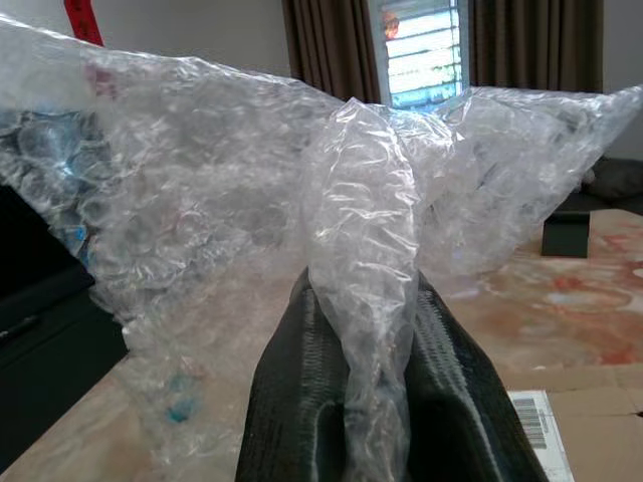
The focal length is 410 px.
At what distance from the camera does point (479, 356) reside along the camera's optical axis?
64 millimetres

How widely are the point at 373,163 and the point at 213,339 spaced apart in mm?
78

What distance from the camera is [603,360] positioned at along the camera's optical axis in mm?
408

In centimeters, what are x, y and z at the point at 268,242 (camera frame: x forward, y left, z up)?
(12.1, 1.6, -0.1)

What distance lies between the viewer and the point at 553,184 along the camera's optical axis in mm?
112

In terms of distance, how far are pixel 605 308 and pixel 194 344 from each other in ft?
1.758

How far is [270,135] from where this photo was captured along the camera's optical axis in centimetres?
12.0

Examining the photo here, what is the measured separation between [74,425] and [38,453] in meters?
0.039

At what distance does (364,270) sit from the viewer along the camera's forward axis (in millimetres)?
65

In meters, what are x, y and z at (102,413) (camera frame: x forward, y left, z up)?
(0.456, 0.248, -0.195)

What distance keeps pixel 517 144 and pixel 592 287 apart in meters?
0.548

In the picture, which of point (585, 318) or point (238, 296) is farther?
point (585, 318)

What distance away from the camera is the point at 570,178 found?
113 mm

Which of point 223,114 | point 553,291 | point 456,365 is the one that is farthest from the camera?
point 553,291

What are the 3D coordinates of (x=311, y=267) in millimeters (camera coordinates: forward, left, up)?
(70, 2, -5)

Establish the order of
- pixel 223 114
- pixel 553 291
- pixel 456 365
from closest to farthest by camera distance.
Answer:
pixel 456 365 < pixel 223 114 < pixel 553 291

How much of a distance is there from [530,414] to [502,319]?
0.213 metres

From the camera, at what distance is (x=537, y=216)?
11.7 cm

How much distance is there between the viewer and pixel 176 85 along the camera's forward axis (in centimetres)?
11.2

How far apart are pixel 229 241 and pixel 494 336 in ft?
1.457

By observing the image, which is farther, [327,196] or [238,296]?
[238,296]

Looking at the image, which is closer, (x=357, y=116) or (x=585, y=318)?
(x=357, y=116)

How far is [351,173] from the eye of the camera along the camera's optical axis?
0.080 metres
